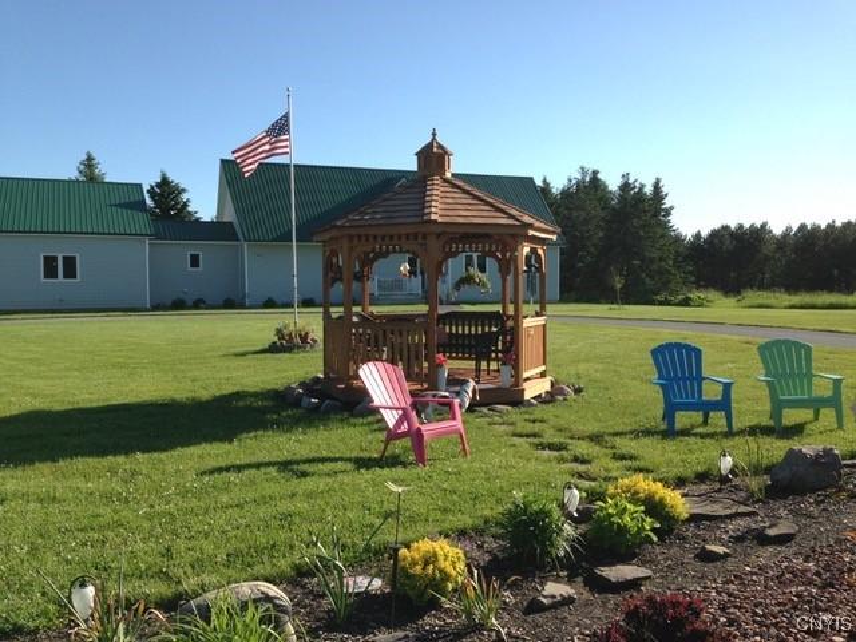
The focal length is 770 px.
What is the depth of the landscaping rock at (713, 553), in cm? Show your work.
Opposite edges: (697, 551), (731, 555)
Actual size ≈ 20.4 cm
Apparent size = sqrt((731 - 697)^2 + (555 - 551)^2) = 34 px
Depth = focal length * actual size / apparent size = 770 * 20.4 / 34 = 462.0 cm
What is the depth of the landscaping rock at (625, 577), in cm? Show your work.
Opposite edges: (592, 580), (652, 572)
Actual size ≈ 33.8 cm
Apparent size = sqrt((652 - 592)^2 + (580 - 572)^2) = 61 px
Depth = focal length * actual size / apparent size = 770 * 33.8 / 61 = 426.7 cm
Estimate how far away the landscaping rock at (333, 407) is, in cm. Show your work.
Opposite edges: (319, 409), (345, 407)
Actual size ≈ 33.4 cm
Apparent size = sqrt((345 - 319)^2 + (409 - 407)^2) = 26 px
Depth = focal length * actual size / apparent size = 770 * 33.4 / 26 = 989.2 cm
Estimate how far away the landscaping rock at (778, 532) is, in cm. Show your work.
Opposite edges: (757, 538), (798, 528)
Actual size ≈ 26.7 cm
Apparent size = sqrt((798 - 757)^2 + (538 - 528)^2) = 42 px
Depth = focal length * actual size / apparent size = 770 * 26.7 / 42 = 489.5 cm
